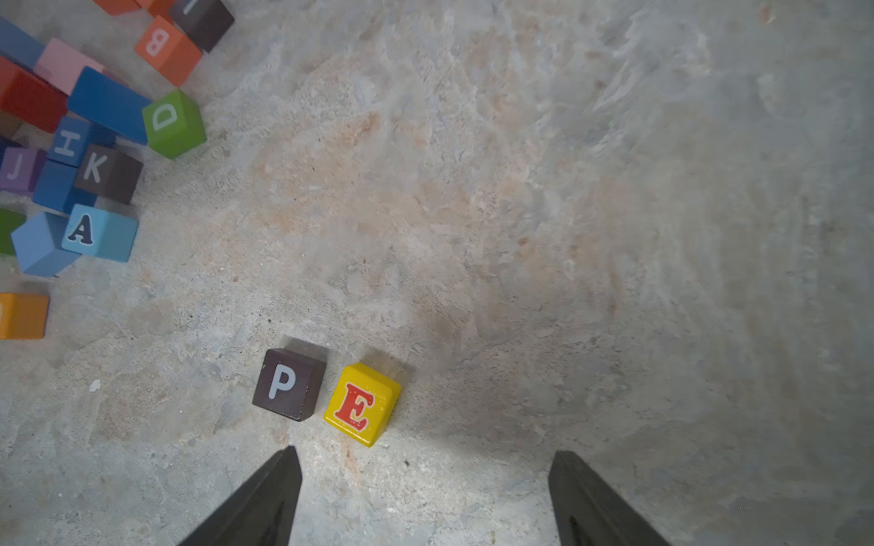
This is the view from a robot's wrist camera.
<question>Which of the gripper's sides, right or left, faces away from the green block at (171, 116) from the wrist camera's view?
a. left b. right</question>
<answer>b. right</answer>
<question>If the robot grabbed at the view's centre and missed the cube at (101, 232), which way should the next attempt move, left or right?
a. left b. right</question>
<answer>a. left</answer>
